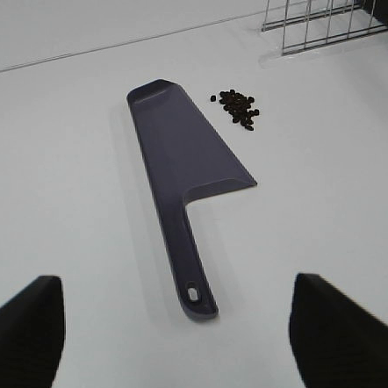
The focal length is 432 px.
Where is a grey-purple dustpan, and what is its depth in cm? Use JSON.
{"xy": [183, 161], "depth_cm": 51.3}
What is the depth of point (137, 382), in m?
0.356
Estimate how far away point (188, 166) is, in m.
0.507
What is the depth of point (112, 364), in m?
0.368
